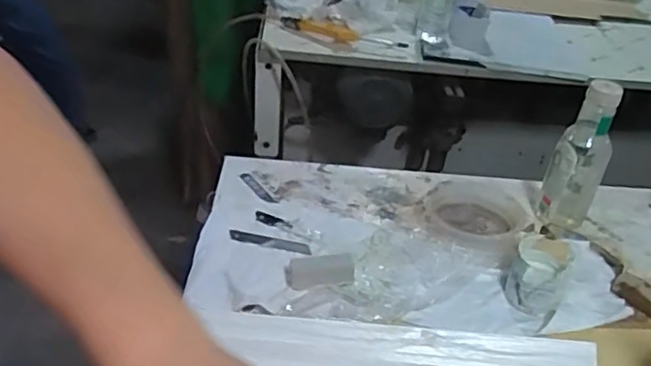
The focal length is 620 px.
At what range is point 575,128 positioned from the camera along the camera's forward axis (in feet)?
2.567

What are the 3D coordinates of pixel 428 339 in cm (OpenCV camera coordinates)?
(6.7, 10.1, 39.4)

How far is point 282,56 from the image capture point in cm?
118.9

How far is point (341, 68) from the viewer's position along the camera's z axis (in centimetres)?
123.1

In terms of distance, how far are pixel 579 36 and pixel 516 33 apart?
159 mm

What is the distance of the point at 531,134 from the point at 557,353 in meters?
1.415

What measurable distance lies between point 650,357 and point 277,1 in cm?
103.0

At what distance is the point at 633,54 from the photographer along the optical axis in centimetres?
139.9

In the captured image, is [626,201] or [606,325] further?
[626,201]

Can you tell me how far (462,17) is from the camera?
1.332 metres

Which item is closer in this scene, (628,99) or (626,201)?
(626,201)

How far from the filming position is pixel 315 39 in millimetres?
1251

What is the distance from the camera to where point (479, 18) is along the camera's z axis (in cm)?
130.0

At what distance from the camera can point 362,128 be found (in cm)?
145.7

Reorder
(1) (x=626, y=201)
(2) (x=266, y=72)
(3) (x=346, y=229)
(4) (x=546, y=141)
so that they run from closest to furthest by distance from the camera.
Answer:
1. (3) (x=346, y=229)
2. (1) (x=626, y=201)
3. (2) (x=266, y=72)
4. (4) (x=546, y=141)

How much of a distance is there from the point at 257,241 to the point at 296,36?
637 millimetres

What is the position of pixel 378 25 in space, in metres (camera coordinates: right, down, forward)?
(0.120, -0.347, 1.375)

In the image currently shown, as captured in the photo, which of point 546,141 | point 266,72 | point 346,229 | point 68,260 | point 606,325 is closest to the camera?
point 68,260

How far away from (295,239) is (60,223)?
0.447 meters

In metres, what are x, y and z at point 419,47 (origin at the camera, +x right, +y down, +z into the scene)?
(0.193, -0.276, 1.262)

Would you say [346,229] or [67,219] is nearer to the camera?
[67,219]

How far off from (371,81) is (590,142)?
57.3 cm

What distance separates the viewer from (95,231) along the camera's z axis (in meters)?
0.324
